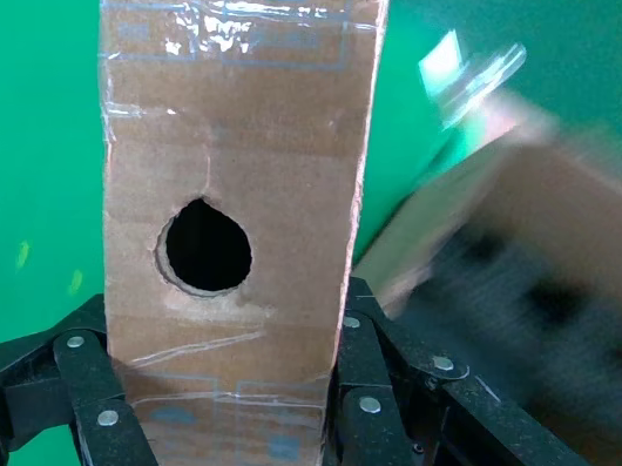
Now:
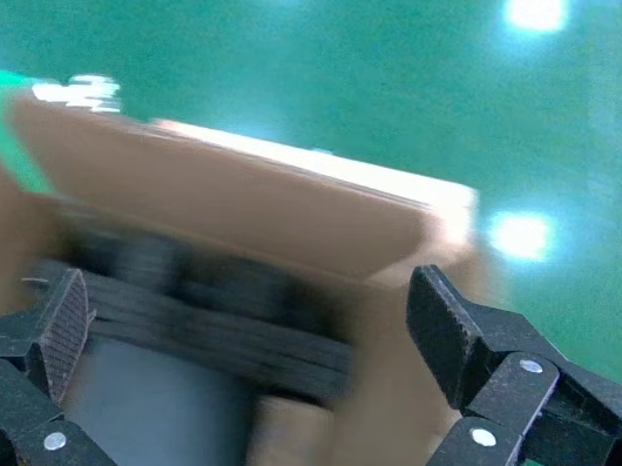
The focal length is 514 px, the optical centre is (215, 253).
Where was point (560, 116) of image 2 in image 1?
out of view
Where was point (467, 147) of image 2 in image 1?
out of view
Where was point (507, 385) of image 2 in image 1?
on the gripper
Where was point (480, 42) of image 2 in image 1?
out of view
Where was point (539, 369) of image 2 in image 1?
on the gripper
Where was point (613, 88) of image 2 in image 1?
out of view
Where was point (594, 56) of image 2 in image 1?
out of view
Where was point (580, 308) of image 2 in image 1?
out of view
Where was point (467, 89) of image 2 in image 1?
out of view
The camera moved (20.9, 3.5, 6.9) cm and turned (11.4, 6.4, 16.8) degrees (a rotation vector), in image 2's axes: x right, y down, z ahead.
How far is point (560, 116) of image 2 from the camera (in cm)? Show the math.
Same point in image 1: out of view, so can't triangulate
Estimated depth ≈ 42.6 cm
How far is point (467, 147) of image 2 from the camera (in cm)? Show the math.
Same point in image 1: out of view, so can't triangulate
Estimated depth ≈ 42.2 cm
